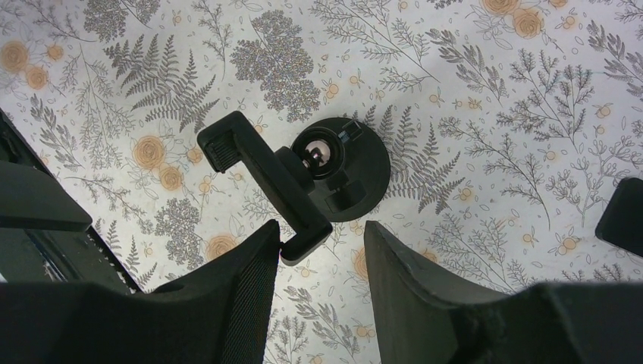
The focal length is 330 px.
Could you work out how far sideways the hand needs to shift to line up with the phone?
Right 29.9 centimetres
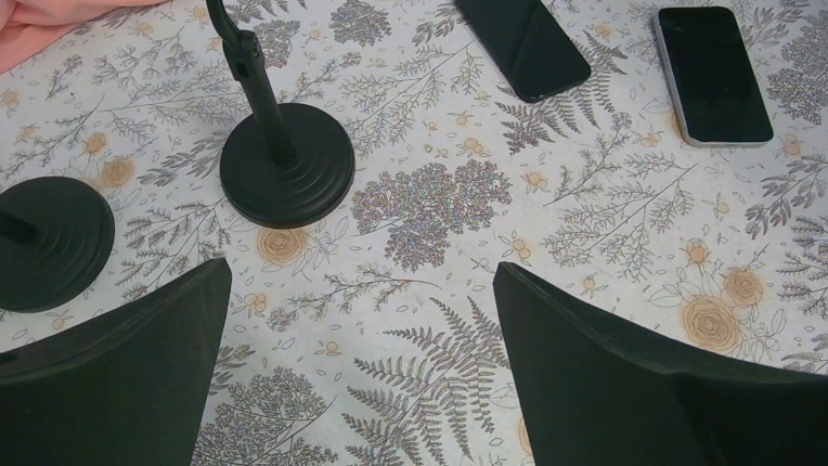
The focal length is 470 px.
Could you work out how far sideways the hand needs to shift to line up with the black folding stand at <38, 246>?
Left 25.6 centimetres
